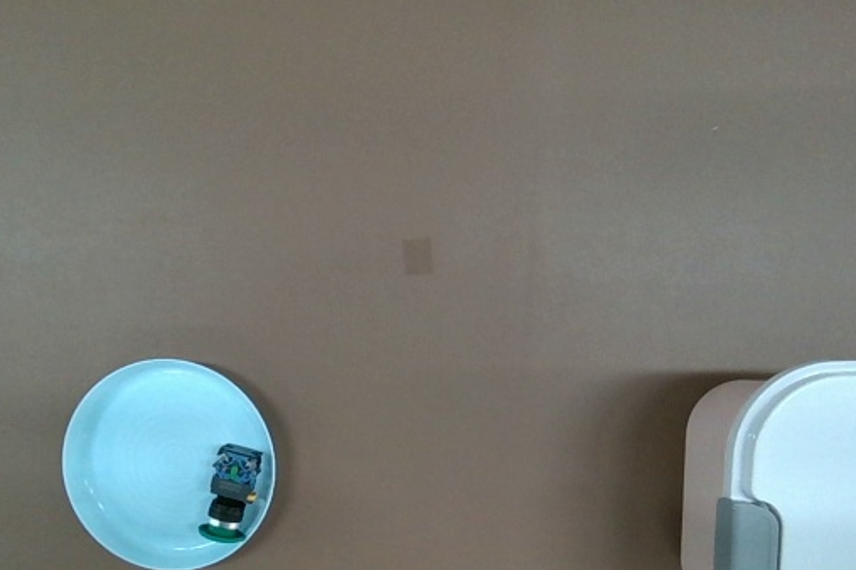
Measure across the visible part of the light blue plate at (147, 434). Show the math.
Real size ≈ 18.5 cm
Opposite edges: (63, 465), (275, 465)
Apparent size = 275 - 63 = 212 px
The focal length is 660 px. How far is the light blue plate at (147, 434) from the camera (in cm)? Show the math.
Distance from the camera = focal length × real size / apparent size = 660 × 18.5 / 212 = 57.6 cm
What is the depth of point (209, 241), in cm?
55.3
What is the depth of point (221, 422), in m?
0.57
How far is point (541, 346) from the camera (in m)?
0.55
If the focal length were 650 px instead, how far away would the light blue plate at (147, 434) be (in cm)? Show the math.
Distance from the camera = focal length × real size / apparent size = 650 × 18.5 / 212 = 56.7 cm
